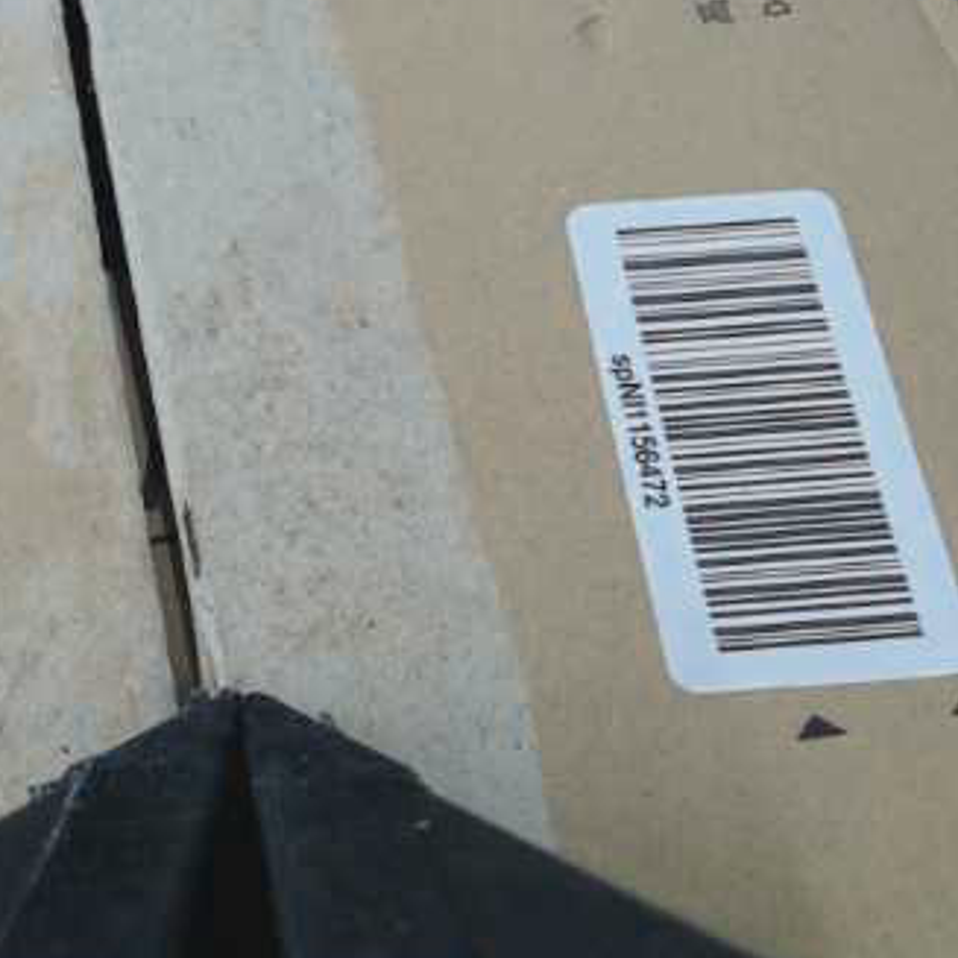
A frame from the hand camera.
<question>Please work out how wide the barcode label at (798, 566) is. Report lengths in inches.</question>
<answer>1.1 inches</answer>
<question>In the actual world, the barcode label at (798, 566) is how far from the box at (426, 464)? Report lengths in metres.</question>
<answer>0.036 metres</answer>
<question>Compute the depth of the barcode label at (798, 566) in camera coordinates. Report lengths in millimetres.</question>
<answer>177 millimetres</answer>
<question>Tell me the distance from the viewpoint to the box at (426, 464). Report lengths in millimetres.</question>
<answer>181 millimetres</answer>
